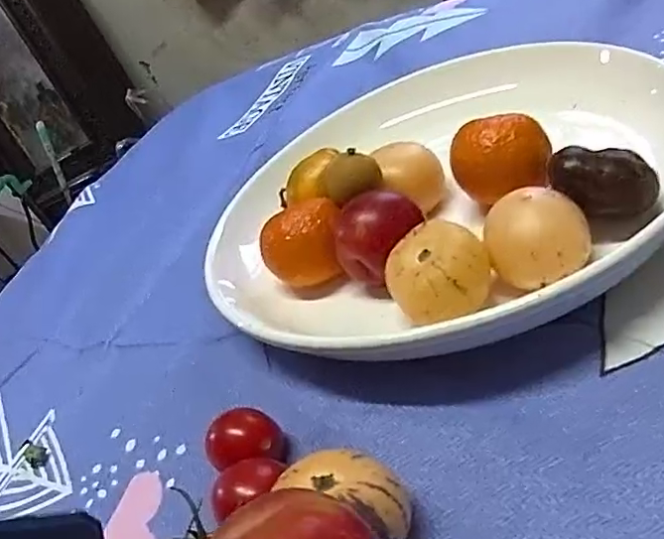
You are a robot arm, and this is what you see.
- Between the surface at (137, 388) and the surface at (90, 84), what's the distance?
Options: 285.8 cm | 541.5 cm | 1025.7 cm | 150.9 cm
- 150.9 cm
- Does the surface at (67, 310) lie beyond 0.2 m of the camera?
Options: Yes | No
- Yes
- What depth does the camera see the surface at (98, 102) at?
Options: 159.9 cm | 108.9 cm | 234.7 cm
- 159.9 cm
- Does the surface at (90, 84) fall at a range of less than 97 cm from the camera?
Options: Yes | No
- No
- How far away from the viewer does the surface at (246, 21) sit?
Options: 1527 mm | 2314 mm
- 1527 mm
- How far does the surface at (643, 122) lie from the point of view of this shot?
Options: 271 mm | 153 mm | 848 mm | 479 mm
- 271 mm
